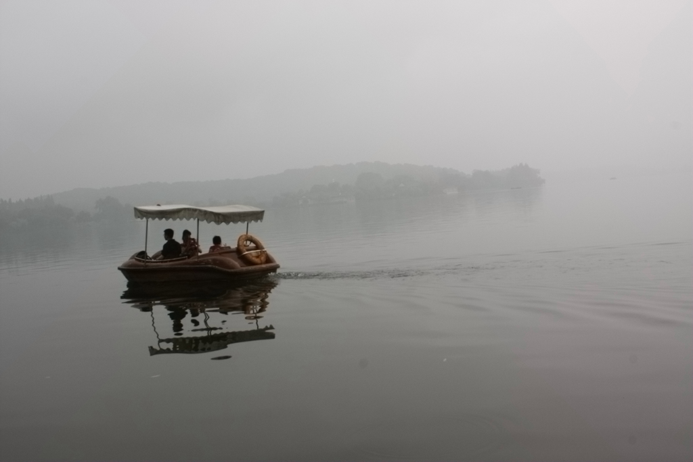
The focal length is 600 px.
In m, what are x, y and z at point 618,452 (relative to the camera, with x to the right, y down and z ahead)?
(2.66, 2.17, 5.88)

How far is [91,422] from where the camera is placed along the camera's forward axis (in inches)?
298

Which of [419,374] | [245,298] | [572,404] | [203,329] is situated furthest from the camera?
[245,298]

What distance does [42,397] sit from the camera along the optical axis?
8.77m

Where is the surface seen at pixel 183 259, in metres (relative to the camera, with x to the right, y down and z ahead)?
(-5.46, 0.95, 20.17)

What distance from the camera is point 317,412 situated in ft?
24.1

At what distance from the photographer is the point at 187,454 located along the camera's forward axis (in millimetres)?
6469

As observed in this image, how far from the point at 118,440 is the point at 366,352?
4355 millimetres

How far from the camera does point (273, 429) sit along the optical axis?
6.93 meters

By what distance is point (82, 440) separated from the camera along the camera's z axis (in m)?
7.02

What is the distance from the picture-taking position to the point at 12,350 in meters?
12.5

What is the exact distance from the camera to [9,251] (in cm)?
5672

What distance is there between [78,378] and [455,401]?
6.12 meters

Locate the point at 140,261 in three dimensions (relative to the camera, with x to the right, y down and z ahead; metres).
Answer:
(-7.06, 1.04, 20.59)

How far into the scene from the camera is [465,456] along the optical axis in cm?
600

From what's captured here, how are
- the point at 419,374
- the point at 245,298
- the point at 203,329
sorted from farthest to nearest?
the point at 245,298 > the point at 203,329 > the point at 419,374

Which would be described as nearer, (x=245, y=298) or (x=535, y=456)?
(x=535, y=456)

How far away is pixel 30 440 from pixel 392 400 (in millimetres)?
4375

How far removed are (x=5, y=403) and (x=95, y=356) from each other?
2.60 m

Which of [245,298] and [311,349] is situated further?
[245,298]

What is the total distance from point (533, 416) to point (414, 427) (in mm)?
1367

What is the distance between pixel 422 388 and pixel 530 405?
1.45 m

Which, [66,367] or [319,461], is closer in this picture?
[319,461]
